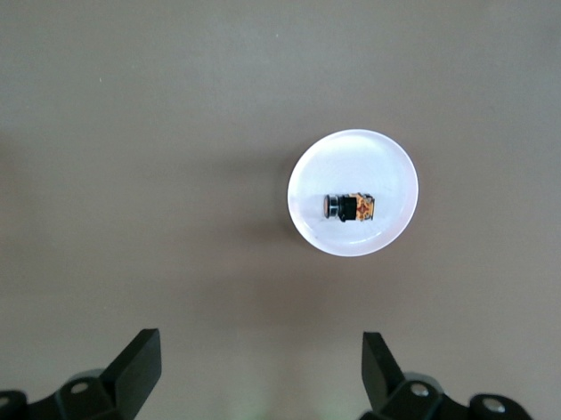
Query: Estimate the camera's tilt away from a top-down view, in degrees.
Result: 16
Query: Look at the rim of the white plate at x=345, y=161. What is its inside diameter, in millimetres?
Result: 175
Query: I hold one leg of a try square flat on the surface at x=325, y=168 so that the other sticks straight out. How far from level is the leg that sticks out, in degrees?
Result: 85
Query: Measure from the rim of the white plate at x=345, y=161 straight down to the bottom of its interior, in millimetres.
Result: 12
